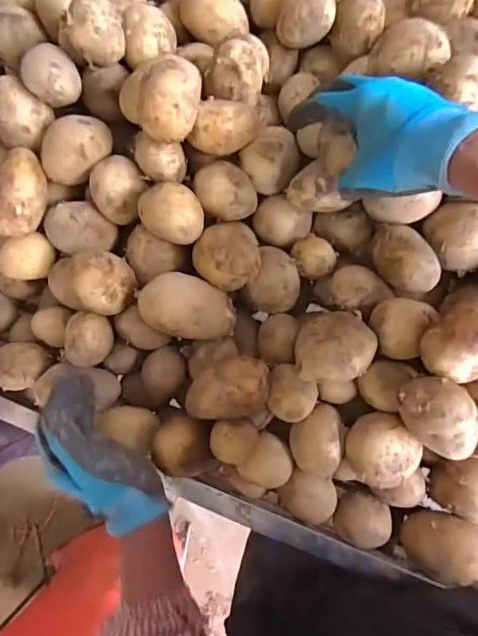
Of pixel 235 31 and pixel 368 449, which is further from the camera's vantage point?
pixel 235 31

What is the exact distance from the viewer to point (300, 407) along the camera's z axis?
0.47 meters

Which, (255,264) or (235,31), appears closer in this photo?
(255,264)

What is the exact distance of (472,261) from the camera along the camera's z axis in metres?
0.49

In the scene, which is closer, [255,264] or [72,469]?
[72,469]

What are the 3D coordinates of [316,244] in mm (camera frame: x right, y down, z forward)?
(82, -78, 515)

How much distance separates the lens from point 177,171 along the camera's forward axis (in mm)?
487

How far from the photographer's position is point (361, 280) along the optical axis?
49.8cm

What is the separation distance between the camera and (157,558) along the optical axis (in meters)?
0.42

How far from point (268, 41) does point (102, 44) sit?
20.1 centimetres

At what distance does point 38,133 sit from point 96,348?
9.94 inches

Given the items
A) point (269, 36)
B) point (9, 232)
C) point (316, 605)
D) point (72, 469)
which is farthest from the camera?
point (269, 36)

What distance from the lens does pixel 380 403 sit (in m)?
0.48

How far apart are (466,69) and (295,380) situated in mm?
312

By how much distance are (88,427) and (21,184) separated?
0.882 ft

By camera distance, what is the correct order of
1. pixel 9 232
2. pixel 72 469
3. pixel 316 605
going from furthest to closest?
pixel 9 232
pixel 316 605
pixel 72 469

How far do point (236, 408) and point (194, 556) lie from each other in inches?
43.42

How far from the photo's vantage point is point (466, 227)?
1.562 ft

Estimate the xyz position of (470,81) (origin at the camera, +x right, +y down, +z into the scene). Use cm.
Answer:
(19.6, -20.2, 42.0)

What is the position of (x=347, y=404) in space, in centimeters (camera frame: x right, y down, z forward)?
(11.5, 9.5, 51.8)

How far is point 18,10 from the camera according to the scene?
0.53 metres

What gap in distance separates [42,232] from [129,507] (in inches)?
12.91

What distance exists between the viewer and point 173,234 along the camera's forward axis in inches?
18.20
